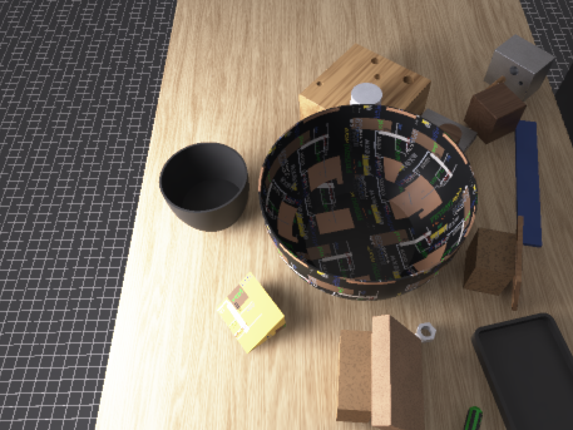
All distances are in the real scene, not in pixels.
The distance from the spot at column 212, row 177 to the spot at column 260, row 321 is 21.9 cm.
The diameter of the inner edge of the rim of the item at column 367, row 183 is 22.4 cm.
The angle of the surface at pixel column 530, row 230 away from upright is 90°.
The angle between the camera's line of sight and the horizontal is 57°.
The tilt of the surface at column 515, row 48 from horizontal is 0°.
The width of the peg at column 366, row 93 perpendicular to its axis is 4.0 cm.
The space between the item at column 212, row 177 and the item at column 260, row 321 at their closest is 7.4 cm.
